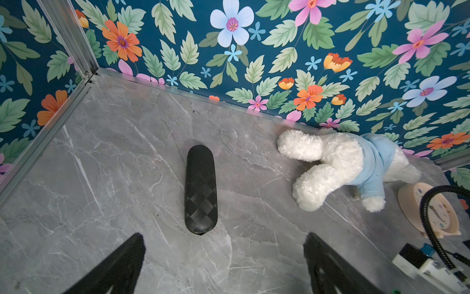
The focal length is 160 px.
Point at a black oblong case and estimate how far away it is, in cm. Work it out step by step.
Position in the image: (199, 189)
Endpoints: (185, 190), (216, 189)
Size in pixels = √((216 - 185)² + (190 - 189)²) = 31 px
Real size ≈ 5.9 cm
Depth = focal length · real size / size in pixels = 160 · 5.9 / 31 = 30.5 cm
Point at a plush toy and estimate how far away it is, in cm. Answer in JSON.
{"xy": [364, 160], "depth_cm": 35.3}
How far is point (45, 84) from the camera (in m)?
0.350
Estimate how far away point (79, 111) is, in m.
0.367
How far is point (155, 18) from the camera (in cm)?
33.6
